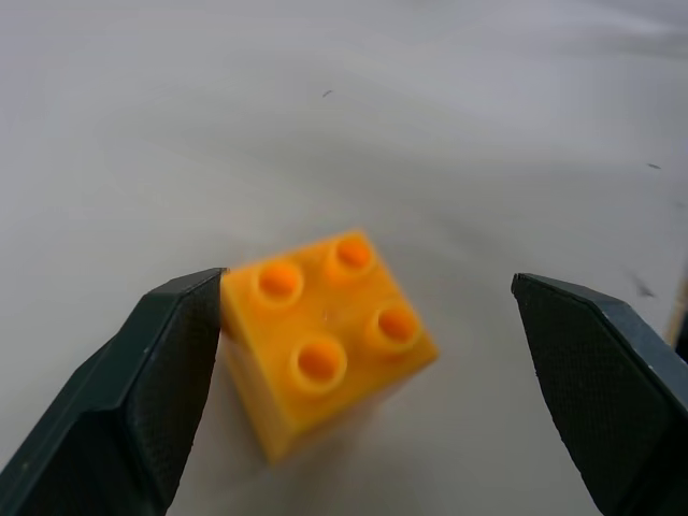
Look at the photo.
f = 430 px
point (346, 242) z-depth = 10 cm.
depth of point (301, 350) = 8 cm.
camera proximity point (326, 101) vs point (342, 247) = Point (342, 247).
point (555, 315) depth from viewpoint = 8 cm.
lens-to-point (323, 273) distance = 9 cm.
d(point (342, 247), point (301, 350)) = 3 cm.
